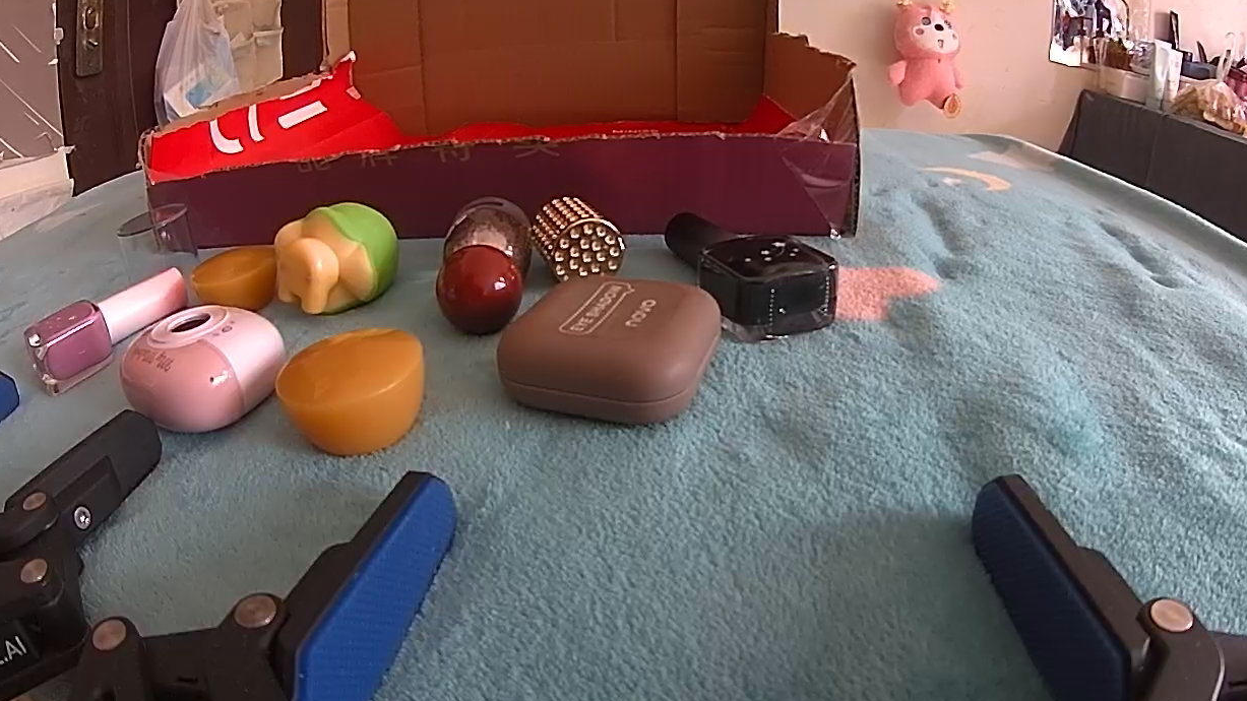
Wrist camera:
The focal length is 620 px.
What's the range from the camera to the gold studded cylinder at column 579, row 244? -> Looking through the camera, the gold studded cylinder at column 579, row 244 is about 20.0 centimetres away.
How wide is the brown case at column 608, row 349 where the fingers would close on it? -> The real width of the brown case at column 608, row 349 is roughly 4.8 centimetres.
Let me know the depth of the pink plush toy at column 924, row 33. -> Looking through the camera, the pink plush toy at column 924, row 33 is about 113.7 centimetres away.
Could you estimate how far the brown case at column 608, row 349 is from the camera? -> The brown case at column 608, row 349 has a depth from the camera of 13.5 centimetres.
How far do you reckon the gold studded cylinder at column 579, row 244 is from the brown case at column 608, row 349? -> The gold studded cylinder at column 579, row 244 and the brown case at column 608, row 349 are 7.4 centimetres apart.
